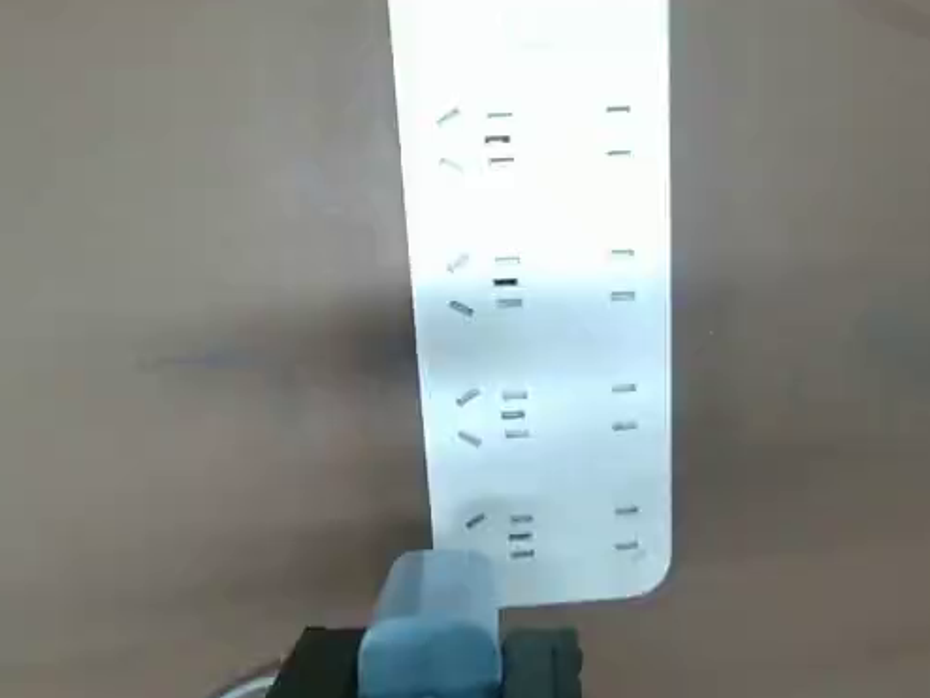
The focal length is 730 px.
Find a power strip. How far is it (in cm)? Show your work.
Location: (533, 79)
Edges: (413, 292), (669, 288)
Span in pixels = sqrt((669 - 413)^2 + (292 - 288)^2) = 256 px
Actual span: about 7.9 cm
Depth = focal length * actual span / span in pixels = 730 * 7.9 / 256 = 22.5 cm
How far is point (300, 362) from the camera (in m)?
0.24
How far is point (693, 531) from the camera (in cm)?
26.6
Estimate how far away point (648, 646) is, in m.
0.28
